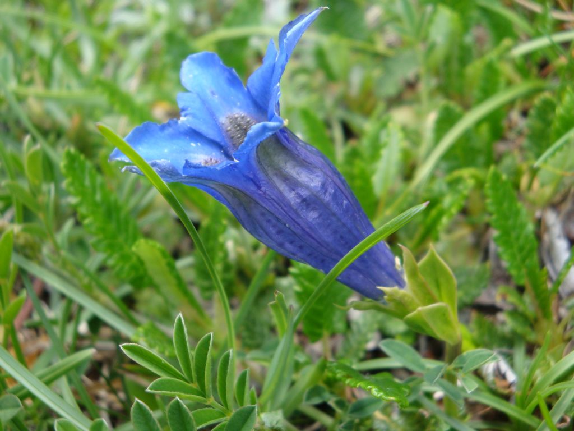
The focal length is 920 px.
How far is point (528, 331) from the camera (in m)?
0.173
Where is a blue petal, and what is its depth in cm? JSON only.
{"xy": [171, 148], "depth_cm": 14.9}
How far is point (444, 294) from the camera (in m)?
0.152
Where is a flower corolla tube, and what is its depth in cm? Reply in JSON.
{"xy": [264, 164], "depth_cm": 14.3}
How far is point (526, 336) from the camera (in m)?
0.173
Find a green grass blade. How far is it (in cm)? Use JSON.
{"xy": [182, 217], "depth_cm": 14.4}
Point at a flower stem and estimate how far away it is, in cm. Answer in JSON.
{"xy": [451, 377], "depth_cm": 15.8}
